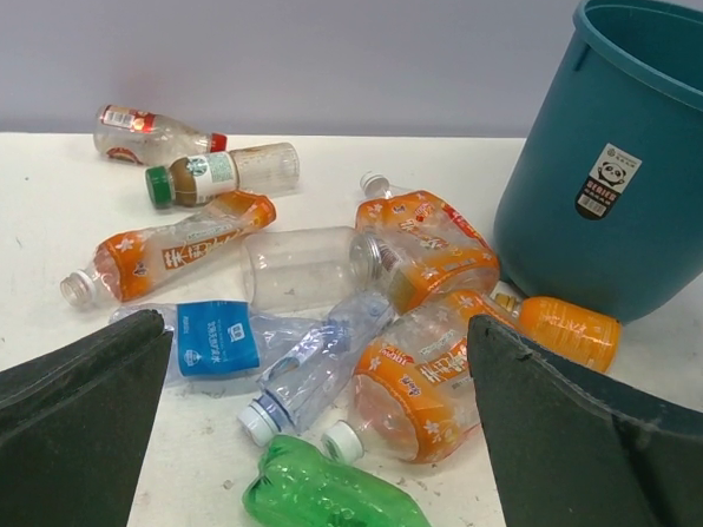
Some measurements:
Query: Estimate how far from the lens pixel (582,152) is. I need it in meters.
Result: Somewhere near 0.443m.
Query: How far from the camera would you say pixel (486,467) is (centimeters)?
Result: The depth is 43.2cm.
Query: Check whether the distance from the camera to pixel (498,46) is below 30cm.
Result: No.
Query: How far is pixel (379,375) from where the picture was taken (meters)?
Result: It's roughly 0.397m from the lens.
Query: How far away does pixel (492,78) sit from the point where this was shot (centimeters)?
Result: 74.8cm, roughly.
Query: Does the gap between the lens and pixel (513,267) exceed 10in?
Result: Yes.
